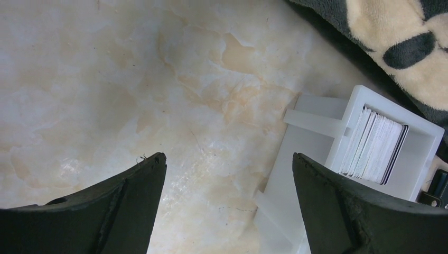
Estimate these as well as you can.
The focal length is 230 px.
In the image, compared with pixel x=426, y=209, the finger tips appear higher.
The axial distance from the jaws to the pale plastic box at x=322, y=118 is 43 mm.
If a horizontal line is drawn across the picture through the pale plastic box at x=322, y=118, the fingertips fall below it.
